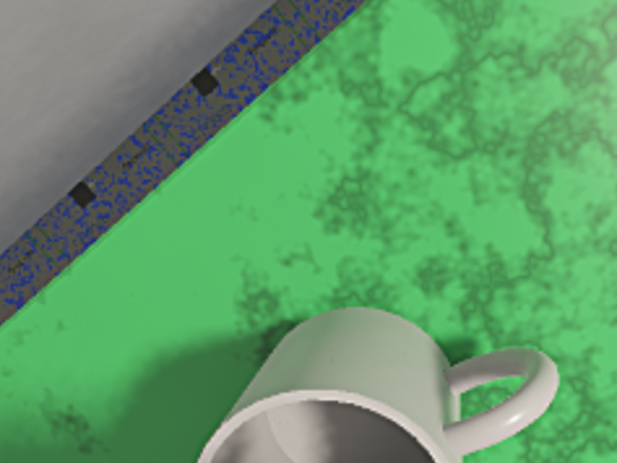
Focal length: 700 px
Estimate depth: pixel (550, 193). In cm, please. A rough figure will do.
24
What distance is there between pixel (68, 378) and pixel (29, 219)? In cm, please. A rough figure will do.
69
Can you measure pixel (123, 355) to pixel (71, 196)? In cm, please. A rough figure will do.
70
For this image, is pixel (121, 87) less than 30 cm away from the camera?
no
